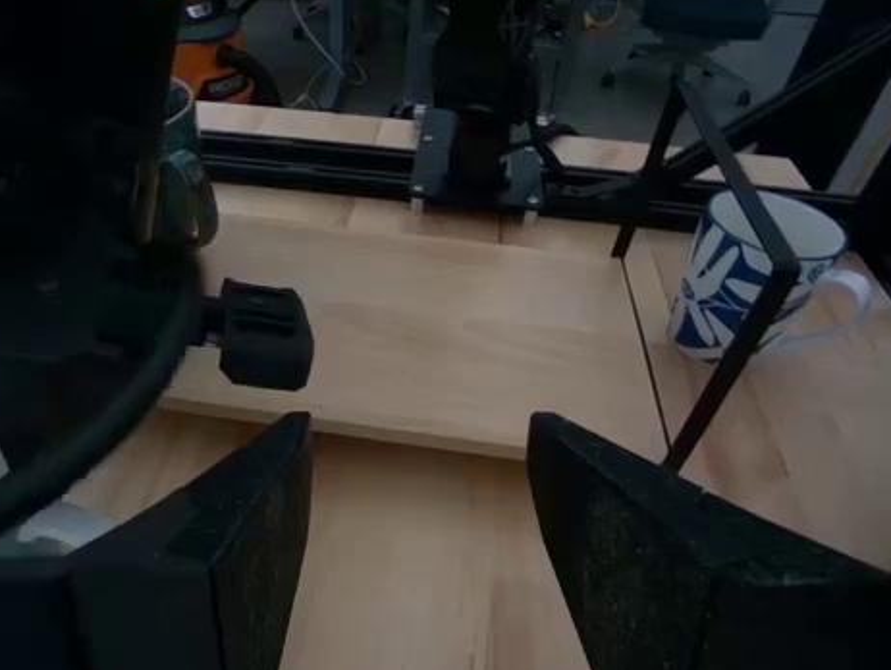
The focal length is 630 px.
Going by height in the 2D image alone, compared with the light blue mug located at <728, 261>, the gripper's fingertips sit lower.
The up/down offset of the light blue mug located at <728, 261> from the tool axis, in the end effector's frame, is 3.4 cm down.
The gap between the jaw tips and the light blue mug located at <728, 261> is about 36.6 cm.
